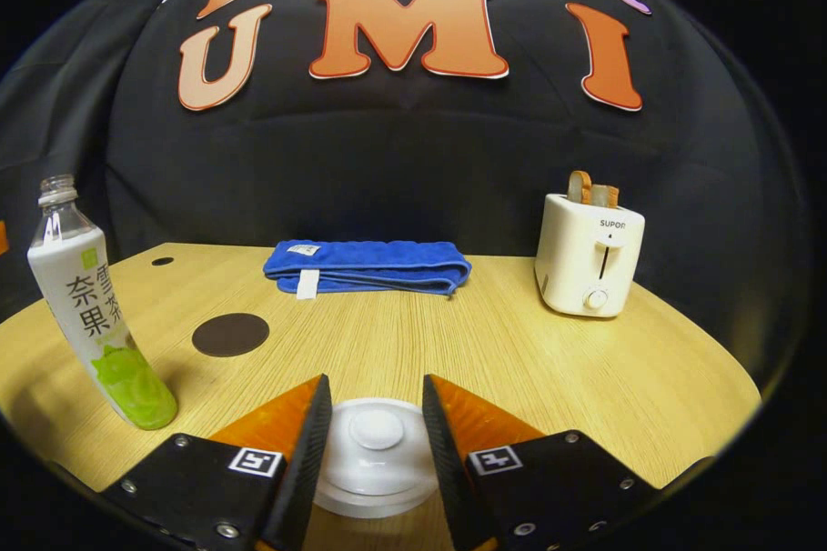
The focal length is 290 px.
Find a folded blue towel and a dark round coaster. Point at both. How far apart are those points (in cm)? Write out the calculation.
Folded blue towel: at (366, 266), depth ~ 45.9 cm
Dark round coaster: at (230, 334), depth ~ 30.5 cm
Gap in the image plane ~ 17.9 cm
Depth gap = 45.9 - 30.5 = 15.4 cm
Straight-line distance = sqrt(gap in the image plane**2 + depth gap**2) = sqrt(17.9**2 + 15.4**2) = 23.6 cm
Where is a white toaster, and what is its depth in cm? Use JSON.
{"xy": [589, 255], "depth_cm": 28.8}
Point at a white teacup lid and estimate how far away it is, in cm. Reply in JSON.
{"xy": [370, 465], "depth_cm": 9.5}
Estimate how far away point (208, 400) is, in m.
0.20
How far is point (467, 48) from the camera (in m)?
0.39
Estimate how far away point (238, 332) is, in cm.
31.0
